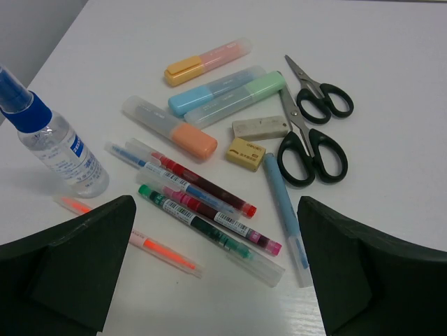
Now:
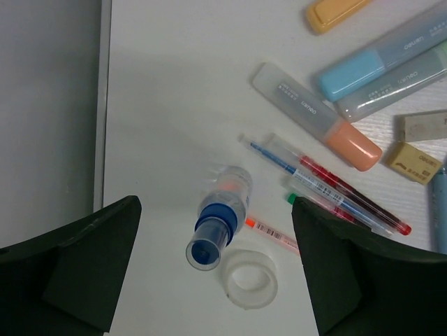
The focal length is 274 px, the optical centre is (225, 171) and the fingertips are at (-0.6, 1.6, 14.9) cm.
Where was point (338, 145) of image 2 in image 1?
[181, 137]
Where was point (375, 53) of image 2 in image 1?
[205, 87]
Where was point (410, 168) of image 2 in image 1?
[241, 152]
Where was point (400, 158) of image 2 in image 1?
[232, 146]
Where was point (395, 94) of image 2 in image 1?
[222, 110]
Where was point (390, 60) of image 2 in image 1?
[215, 90]
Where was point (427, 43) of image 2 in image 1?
[237, 82]
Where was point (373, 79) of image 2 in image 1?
[205, 101]
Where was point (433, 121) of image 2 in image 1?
[252, 123]
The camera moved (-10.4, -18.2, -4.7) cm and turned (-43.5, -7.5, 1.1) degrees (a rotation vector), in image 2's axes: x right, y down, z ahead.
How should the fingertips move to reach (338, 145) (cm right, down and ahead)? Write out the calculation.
Match in image 1: (181, 137)
Lens distortion: small
With the camera's turn undone = (181, 137) rotated by (43.5, 7.5, -1.1) degrees = (202, -157)
Parallax in y = -157 − 145 = -302 px
Pixels from centre = -157 − 171 = -328 px
Depth = (focal length × move down − pixels from centre × move ahead) / parallax = (274 × (-18.2) − (-328) × (-4.7)) / (-302) = (-4986.8 − 1541.6) / (-302) = -6528.4 / (-302) = 21.6 cm
Right of the camera = (x − centre x) × depth / focal length = (338 − 225) × 21.6 / 274 = 8.9 cm
Down from the camera = (y − centre y) × depth / focal length = (145 − 171) × 21.6 / 274 = -2.0 cm
From the fingertips = (right, down, depth) − fingertips = (8.9, -2.0, 21.6) − (-0.6, 1.6, 14.9) = (9.5, -3.6, 6.7) cm
Between the fingers? no
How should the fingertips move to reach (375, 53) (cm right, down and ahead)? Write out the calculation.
Match in image 1: (205, 87)
Lens distortion: small
With the camera's turn undone = (205, 87) rotated by (43.5, 7.5, -1.1) degrees = (235, -313)
Parallax in y = -313 − 53 = -366 px
Pixels from centre = -313 − 171 = -484 px
Depth = (focal length × move down − pixels from centre × move ahead) / parallax = (274 × (-18.2) − (-484) × (-4.7)) / (-366) = (-4986.8 − 2274.8) / (-366) = -7261.6 / (-366) = 19.8 cm
Right of the camera ≈ 11.0 cm
Down from the camera ≈ -8.7 cm
From the fingertips = (right, down, depth) − fingertips = (11.0, -8.7, 19.8) − (-0.6, 1.6, 14.9) = (11.6, -10.3, 4.9) cm
Between the fingers? no
